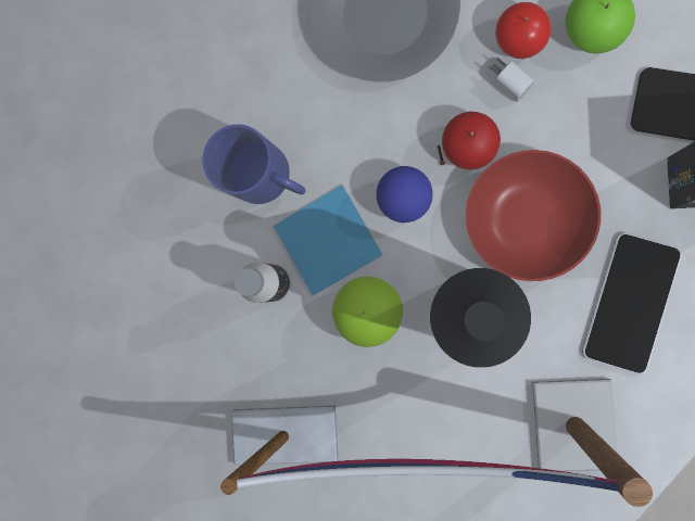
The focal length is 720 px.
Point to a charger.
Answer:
[513, 79]

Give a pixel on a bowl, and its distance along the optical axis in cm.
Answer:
(533, 215), 85.4 cm

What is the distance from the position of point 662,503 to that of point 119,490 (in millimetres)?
1310

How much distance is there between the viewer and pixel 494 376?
0.857 m

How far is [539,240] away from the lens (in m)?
0.852

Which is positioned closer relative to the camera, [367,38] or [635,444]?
[635,444]

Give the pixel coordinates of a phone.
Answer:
[631, 303]

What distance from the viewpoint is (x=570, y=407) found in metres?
0.829

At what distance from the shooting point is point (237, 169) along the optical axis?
0.906 m

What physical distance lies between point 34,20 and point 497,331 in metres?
0.765

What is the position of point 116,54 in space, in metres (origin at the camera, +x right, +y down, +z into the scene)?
(-0.301, -0.269, 0.938)

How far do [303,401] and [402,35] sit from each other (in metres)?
0.467

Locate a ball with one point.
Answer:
[404,194]

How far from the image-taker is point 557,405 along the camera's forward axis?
831 mm

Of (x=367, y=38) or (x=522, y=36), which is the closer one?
(x=522, y=36)

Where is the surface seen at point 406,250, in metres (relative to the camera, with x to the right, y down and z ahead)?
(0.072, -0.013, 0.877)

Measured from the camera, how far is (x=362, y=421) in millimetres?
876

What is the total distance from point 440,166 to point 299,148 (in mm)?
177

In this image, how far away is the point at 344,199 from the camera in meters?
0.886

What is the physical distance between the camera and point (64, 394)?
3.050ft
